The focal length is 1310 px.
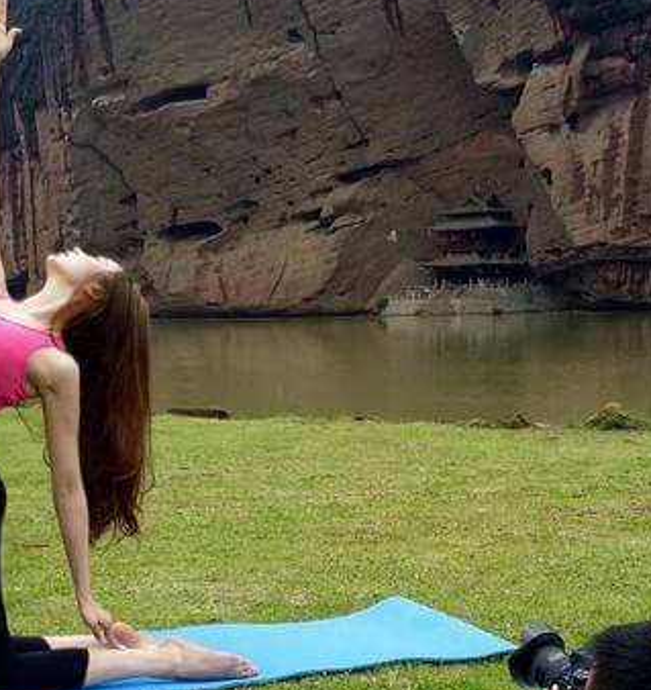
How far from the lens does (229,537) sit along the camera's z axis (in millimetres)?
7133

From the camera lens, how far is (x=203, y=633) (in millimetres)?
4813

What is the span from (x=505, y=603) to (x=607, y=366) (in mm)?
19808

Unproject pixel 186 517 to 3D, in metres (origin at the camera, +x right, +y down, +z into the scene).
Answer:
(-0.84, 1.04, 7.83)

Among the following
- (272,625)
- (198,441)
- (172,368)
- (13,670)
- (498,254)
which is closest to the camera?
(13,670)

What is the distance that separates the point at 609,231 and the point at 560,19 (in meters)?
7.07

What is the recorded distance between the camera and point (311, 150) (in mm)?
51935

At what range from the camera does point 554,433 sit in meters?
12.7

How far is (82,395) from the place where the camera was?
4.10 m

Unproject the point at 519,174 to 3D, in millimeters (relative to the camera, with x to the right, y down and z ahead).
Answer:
(7073, -6203, 48453)

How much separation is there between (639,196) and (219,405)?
24476 mm

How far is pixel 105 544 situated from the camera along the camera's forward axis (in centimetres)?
659

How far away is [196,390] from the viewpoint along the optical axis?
78.2 feet

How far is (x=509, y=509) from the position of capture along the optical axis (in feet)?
25.6

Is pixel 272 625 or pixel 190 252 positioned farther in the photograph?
pixel 190 252

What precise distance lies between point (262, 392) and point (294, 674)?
19.1m

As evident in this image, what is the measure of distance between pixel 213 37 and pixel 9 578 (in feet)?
160

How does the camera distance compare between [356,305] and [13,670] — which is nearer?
[13,670]

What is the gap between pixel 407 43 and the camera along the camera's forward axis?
162ft

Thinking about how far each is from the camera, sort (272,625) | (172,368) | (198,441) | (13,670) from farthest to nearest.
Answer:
(172,368), (198,441), (272,625), (13,670)

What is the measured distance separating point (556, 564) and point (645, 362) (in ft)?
64.0

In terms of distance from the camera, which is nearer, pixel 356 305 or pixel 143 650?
pixel 143 650

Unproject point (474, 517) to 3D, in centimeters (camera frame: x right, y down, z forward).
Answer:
(86, 100, 758)
